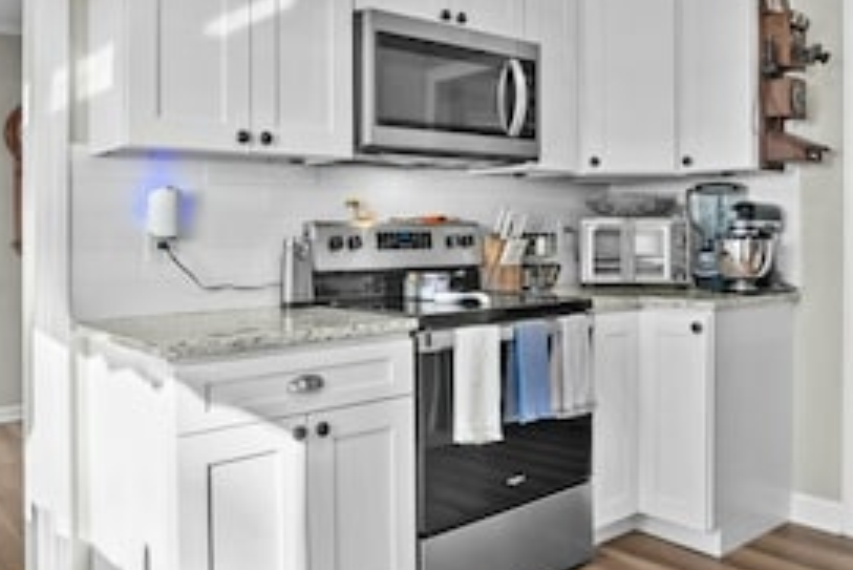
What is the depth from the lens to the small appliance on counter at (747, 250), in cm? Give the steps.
Opposite edges: (749, 199), (749, 290)
True size across the view: about 34.4 cm
Size in pixels = 290 - 199 = 91 px
Focal length: about 970 px
Depth = focal length * true size / size in pixels = 970 * 34.4 / 91 = 366.7 cm
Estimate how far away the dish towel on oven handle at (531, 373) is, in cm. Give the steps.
Opposite edges: (528, 322), (527, 424)
True size across the view: about 31.7 cm
Size in pixels = sqrt((528 - 527)^2 + (424 - 322)^2) = 102 px
Depth = focal length * true size / size in pixels = 970 * 31.7 / 102 = 301.5 cm
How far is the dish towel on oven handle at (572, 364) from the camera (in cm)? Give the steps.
Opposite edges: (571, 314), (573, 417)
True size across the view: about 33.3 cm
Size in pixels = sqrt((573 - 571)^2 + (417 - 314)^2) = 103 px
Depth = focal length * true size / size in pixels = 970 * 33.3 / 103 = 313.6 cm
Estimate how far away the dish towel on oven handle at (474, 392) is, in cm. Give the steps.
Opposite edges: (478, 325), (477, 445)
True size across the view: about 35.5 cm
Size in pixels = sqrt((478 - 477)^2 + (445 - 325)^2) = 120 px
Depth = focal length * true size / size in pixels = 970 * 35.5 / 120 = 287.0 cm
